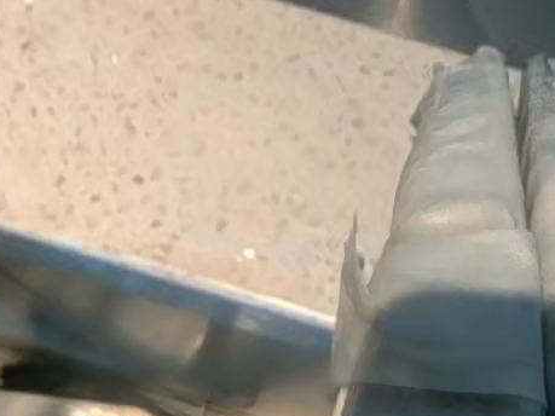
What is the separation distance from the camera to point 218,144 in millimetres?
240

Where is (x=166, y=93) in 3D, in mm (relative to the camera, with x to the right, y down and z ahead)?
(-33, -35, 247)

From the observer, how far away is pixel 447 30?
0.514 m

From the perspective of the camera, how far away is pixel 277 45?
9.90 inches

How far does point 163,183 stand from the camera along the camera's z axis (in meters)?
0.237

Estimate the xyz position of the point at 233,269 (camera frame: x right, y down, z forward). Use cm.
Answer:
(-1.1, 1.7, 22.6)

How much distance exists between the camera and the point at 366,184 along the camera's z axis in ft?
0.765

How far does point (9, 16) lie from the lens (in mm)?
260

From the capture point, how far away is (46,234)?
234 mm

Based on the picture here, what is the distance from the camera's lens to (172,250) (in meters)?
0.229

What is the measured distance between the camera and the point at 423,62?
247 mm

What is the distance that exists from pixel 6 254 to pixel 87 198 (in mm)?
31

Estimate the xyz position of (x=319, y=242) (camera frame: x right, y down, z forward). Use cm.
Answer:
(1.3, 1.0, 22.8)

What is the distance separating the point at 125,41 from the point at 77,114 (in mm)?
28

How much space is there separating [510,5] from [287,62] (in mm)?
325

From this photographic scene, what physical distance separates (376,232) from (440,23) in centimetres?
32.8

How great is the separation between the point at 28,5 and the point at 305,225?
116 mm

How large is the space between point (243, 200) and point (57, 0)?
3.65 inches
